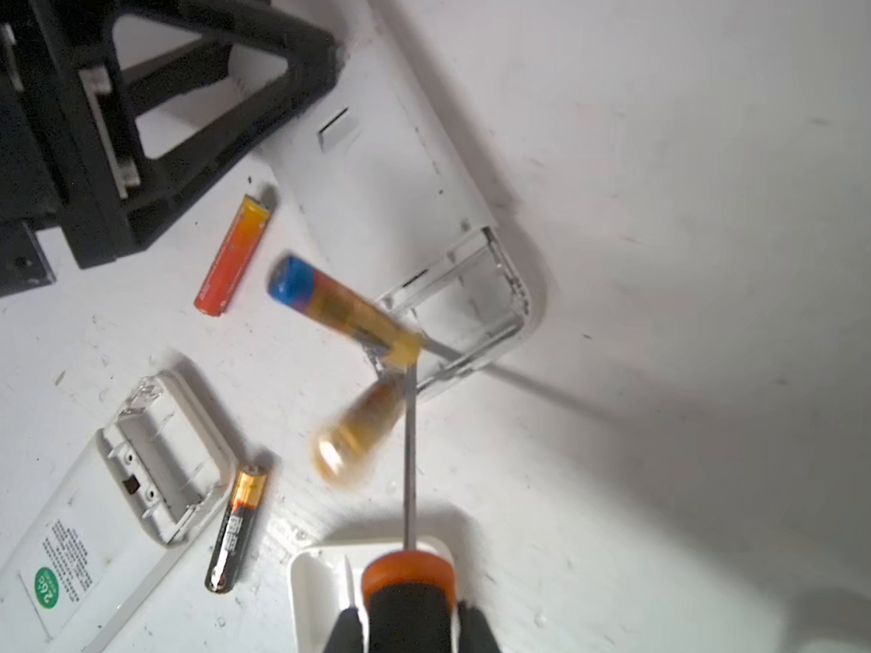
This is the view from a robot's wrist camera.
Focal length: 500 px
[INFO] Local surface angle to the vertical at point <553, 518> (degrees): 90
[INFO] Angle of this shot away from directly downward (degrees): 20
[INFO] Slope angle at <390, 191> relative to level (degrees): 3
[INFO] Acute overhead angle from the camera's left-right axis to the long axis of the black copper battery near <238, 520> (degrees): 71
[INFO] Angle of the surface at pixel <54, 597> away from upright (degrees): 89
